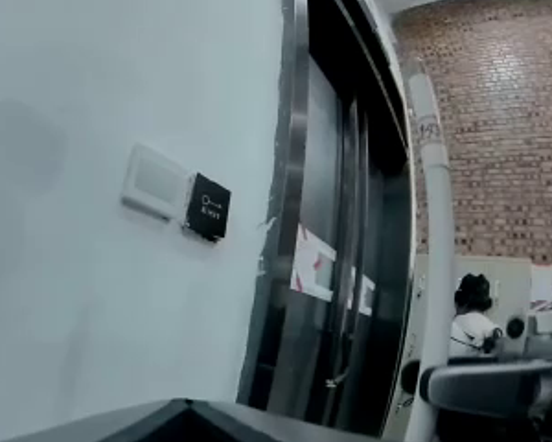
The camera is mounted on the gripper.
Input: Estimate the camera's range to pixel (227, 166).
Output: 52.5 cm
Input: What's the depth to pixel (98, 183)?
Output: 30.6 cm
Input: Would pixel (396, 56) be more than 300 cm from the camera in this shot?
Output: Yep
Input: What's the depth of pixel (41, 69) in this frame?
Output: 25.1 cm
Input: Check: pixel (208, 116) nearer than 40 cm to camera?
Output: Nope
